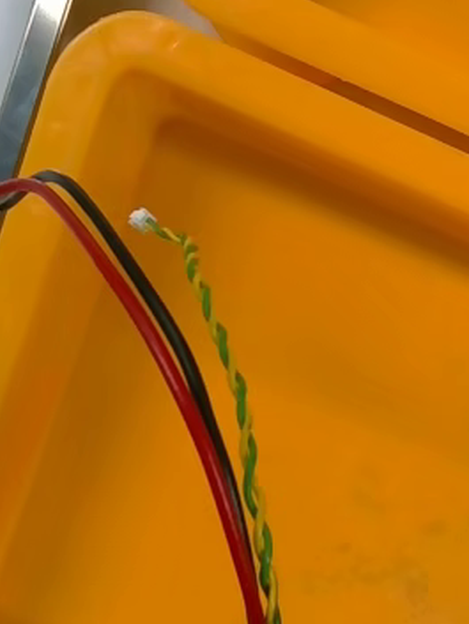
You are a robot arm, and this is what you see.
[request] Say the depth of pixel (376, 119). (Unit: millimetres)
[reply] 197 millimetres
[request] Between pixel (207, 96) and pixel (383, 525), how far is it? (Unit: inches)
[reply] 7.2 inches
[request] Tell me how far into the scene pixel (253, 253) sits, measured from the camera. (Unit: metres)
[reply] 0.269 metres
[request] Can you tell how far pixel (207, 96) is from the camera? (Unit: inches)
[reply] 7.9 inches
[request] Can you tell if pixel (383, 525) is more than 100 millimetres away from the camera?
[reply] Yes
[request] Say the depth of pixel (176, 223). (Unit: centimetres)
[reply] 27.0 centimetres
